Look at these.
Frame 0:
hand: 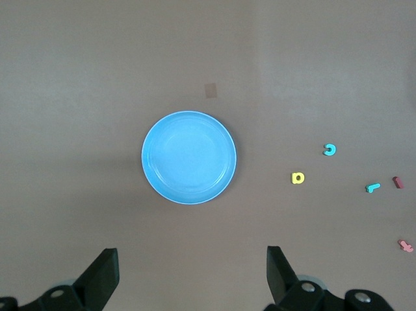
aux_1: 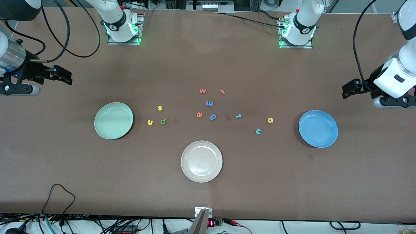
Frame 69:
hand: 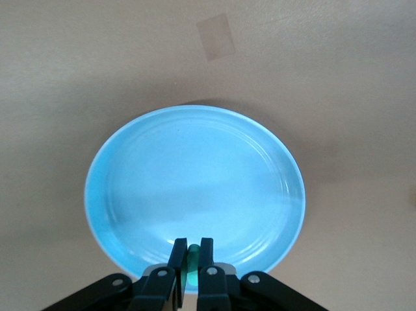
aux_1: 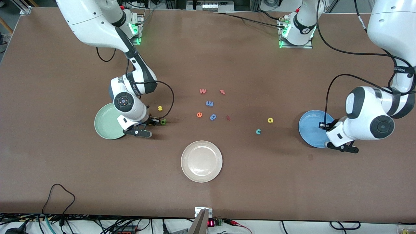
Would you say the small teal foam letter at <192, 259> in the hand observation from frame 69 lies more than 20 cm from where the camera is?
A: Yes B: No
B
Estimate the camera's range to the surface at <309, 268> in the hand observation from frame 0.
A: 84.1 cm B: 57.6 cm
B
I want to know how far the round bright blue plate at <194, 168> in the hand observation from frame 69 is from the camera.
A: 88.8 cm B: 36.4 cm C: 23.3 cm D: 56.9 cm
C
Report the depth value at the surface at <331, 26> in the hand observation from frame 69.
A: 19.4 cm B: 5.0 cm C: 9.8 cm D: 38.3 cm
A
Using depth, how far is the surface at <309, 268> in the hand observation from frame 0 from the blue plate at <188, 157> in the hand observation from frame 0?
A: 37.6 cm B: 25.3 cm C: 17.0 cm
A
